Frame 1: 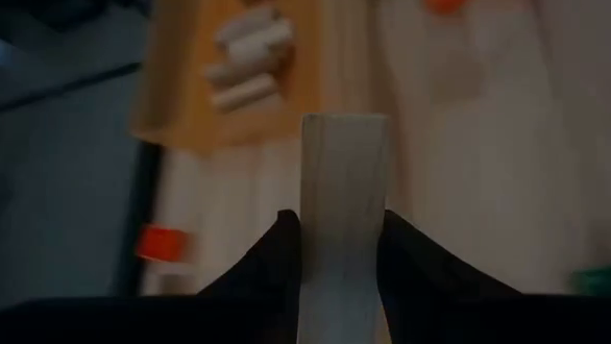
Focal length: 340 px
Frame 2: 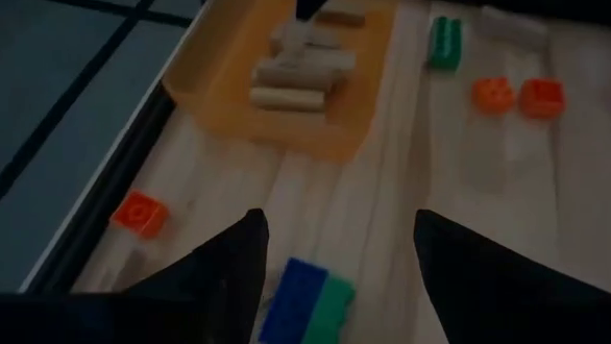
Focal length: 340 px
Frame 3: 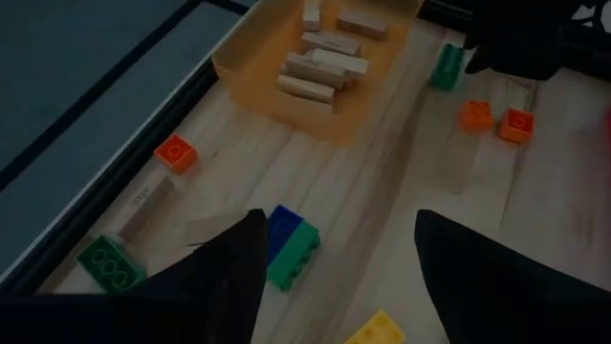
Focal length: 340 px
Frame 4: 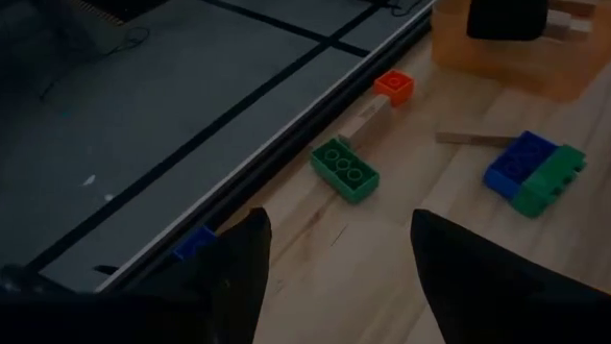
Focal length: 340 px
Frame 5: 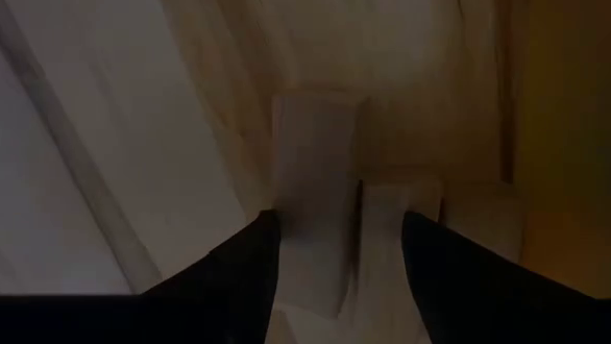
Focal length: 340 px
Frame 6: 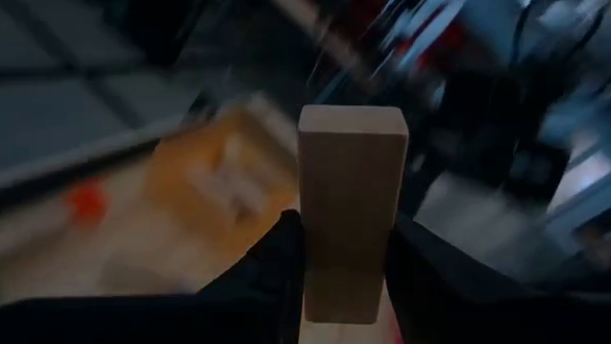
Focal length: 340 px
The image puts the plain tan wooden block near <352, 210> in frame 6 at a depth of nine centimetres.
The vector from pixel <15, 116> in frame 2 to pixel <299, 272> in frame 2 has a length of one hundred sixty-nine centimetres.
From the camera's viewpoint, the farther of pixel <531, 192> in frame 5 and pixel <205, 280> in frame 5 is pixel <531, 192> in frame 5.
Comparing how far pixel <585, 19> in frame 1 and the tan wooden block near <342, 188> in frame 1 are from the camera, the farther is pixel <585, 19> in frame 1.
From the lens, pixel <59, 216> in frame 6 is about thirty-four centimetres away.
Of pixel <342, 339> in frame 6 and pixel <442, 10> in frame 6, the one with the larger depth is pixel <442, 10> in frame 6.
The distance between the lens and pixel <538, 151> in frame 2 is thirty-three centimetres.
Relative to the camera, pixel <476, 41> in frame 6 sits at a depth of two hundred nineteen centimetres.
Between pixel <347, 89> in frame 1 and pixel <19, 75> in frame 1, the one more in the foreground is pixel <347, 89> in frame 1.
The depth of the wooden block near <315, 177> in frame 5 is ten centimetres.
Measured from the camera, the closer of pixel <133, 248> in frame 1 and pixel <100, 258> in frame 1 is pixel <133, 248> in frame 1.
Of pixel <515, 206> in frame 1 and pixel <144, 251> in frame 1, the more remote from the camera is pixel <144, 251> in frame 1.
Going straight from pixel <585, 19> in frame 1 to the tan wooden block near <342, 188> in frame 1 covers twenty-eight centimetres.
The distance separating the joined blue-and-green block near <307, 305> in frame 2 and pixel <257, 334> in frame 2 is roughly five centimetres.
